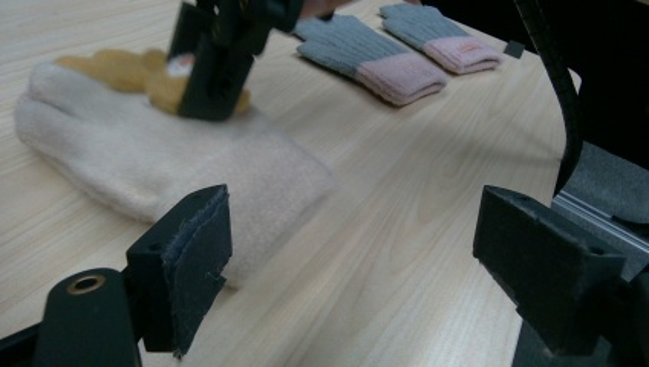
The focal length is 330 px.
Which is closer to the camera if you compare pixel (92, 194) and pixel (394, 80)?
Pixel (92, 194)
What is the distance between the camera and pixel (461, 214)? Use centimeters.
Approx. 21.4 centimetres
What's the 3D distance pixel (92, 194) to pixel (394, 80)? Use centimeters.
Approx. 22.7 centimetres
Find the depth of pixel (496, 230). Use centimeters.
Approx. 8.8 centimetres
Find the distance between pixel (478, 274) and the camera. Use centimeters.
Approx. 18.6 centimetres
